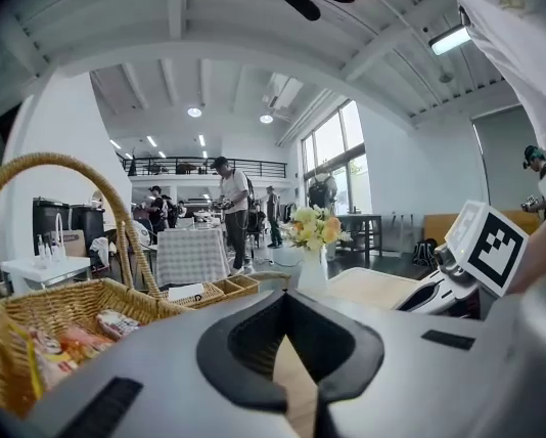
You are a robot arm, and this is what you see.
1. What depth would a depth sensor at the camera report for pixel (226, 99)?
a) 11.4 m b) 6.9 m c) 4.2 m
c)
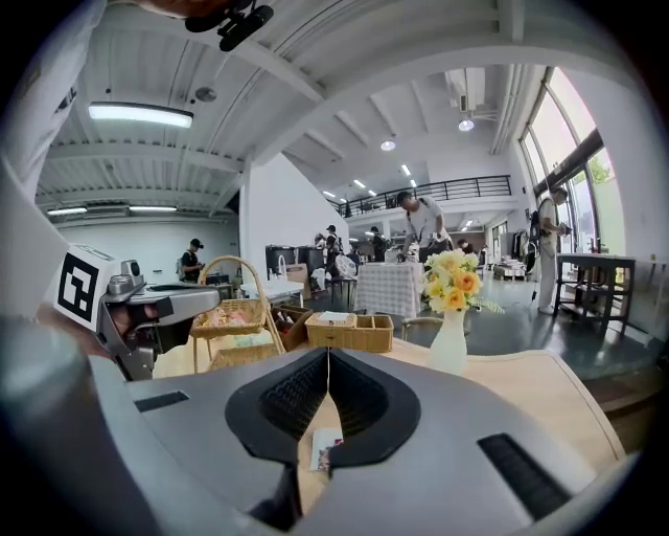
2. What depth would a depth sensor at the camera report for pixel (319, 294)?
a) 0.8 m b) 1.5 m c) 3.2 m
c)
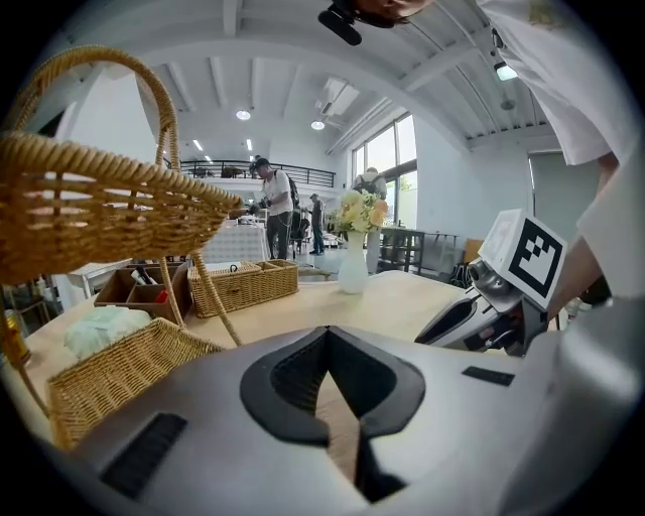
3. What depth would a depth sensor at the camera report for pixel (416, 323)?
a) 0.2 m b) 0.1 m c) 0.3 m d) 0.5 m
c)
